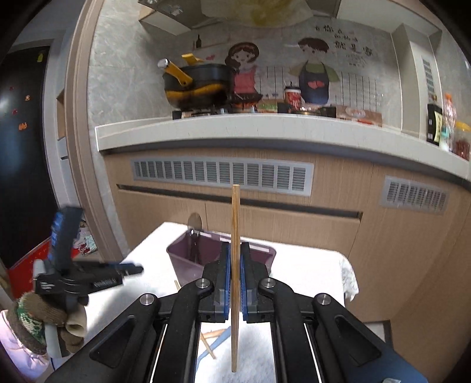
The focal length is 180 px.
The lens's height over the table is 31.8 cm.
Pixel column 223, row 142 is 26.4 cm above the table.
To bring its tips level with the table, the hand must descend 23.0 cm.
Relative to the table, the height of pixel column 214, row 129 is 29.9 cm.
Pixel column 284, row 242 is 0.0 cm above the table.
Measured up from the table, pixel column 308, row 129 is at 30.5 cm.
